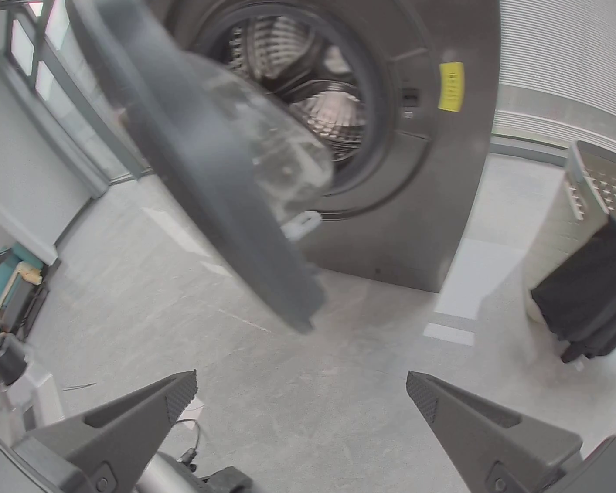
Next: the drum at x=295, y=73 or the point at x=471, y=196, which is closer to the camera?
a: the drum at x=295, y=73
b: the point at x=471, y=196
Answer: b: the point at x=471, y=196
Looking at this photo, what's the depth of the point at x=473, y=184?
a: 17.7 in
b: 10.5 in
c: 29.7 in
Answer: b: 10.5 in
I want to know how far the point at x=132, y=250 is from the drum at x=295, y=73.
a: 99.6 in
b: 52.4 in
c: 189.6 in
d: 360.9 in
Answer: b: 52.4 in
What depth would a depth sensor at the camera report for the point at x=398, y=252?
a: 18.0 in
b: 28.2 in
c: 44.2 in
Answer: a: 18.0 in
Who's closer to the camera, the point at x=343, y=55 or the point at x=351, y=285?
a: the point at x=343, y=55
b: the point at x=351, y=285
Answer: a: the point at x=343, y=55
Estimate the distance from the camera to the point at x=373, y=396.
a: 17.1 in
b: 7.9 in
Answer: a: 17.1 in
